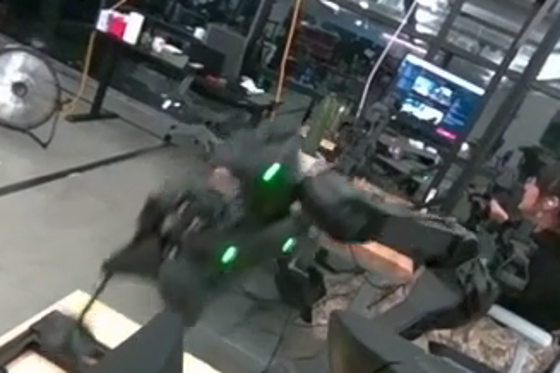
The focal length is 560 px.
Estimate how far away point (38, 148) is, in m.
4.05
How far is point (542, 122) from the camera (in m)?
4.35
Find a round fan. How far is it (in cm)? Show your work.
Position in the image: (17, 86)
Edges: (7, 127), (29, 51)
Span in the image = sqrt((29 - 7)**2 + (127 - 51)**2) = 79 px
True span ~ 55.4 cm
Distance from the camera = focal length * true span / span in the image = 560 * 55.4 / 79 = 392.7 cm
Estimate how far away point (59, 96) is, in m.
4.09
